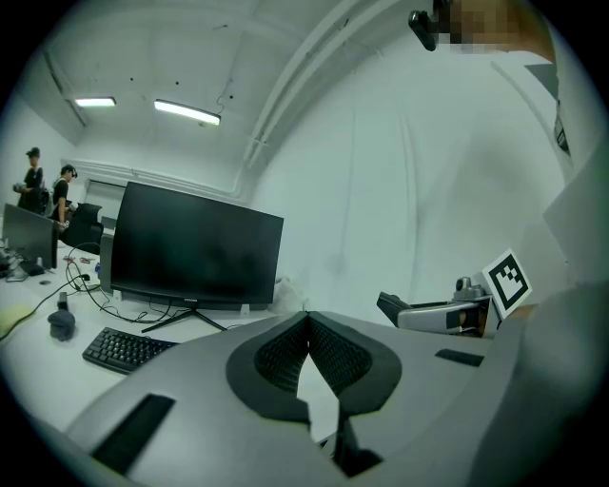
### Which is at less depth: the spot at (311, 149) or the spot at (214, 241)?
spot at (214, 241)

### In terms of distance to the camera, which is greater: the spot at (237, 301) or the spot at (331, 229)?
spot at (331, 229)

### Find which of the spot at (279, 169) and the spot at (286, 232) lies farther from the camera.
spot at (279, 169)

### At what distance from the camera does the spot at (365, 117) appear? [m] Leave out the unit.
0.628

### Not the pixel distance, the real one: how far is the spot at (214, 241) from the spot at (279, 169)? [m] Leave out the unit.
1.707

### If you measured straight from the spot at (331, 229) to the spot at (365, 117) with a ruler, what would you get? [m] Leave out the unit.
0.690

